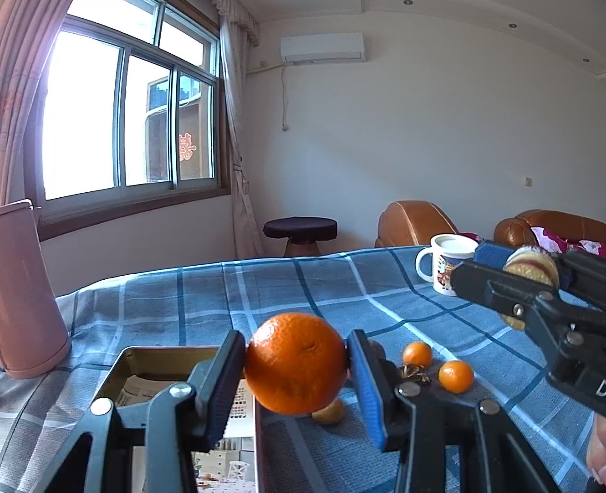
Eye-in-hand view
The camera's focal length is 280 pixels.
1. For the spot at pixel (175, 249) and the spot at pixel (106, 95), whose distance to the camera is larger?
spot at pixel (175, 249)
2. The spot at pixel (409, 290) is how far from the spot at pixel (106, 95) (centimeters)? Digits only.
163.7
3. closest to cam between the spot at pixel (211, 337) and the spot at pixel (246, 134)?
spot at pixel (211, 337)
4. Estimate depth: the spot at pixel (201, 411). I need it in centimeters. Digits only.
6.6
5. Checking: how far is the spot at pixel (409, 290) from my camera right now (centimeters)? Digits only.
50.0
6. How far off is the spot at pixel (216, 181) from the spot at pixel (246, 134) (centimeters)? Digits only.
63.6
